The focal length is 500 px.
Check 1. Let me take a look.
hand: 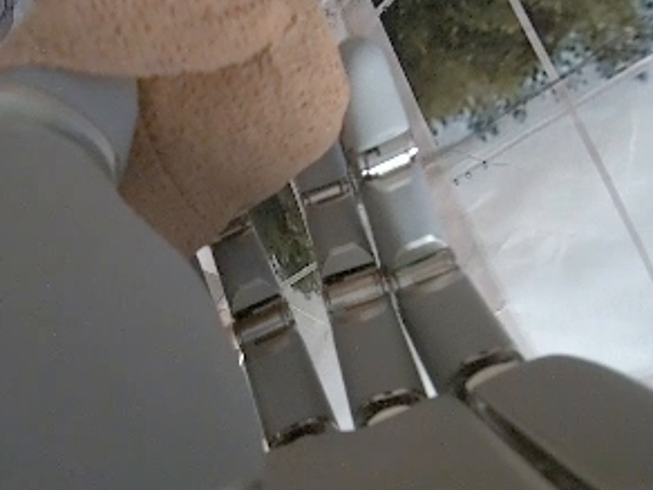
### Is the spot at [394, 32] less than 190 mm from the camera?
no

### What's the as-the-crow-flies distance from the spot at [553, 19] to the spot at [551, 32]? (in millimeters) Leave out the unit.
7

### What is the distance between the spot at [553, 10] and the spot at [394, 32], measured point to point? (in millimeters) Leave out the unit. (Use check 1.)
99

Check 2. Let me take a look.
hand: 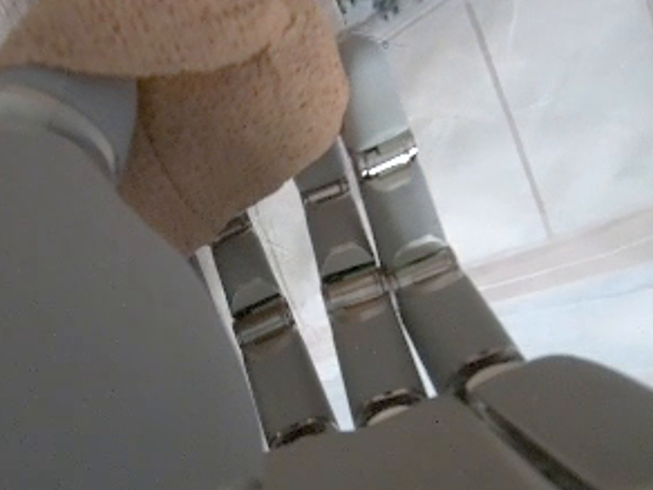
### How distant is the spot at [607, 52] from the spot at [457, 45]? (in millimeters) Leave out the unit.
82

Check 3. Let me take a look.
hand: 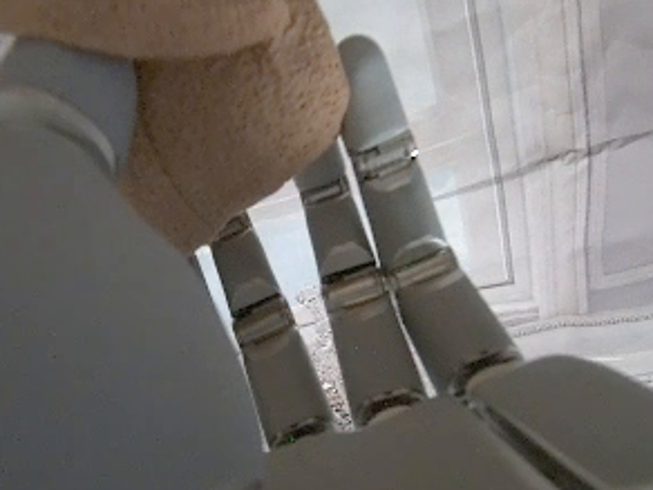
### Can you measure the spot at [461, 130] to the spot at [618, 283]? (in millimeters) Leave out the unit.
168

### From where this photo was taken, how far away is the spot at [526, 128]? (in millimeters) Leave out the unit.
333

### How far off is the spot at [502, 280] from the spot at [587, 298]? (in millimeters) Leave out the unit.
64

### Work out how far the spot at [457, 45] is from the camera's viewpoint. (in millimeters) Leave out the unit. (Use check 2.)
353

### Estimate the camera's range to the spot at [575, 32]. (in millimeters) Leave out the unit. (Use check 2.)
337

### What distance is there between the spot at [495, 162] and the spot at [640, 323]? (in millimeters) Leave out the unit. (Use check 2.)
149

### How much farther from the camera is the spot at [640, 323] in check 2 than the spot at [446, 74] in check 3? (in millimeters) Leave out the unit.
71

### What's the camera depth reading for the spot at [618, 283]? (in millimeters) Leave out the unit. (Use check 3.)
398

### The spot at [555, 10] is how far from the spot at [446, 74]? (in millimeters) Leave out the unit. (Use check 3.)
58

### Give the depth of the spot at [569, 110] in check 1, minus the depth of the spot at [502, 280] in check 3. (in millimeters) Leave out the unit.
-61

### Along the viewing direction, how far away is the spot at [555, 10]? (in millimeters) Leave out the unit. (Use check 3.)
304

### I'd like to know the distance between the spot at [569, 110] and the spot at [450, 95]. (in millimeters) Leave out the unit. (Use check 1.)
71

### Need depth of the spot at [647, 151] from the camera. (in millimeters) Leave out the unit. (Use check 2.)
346

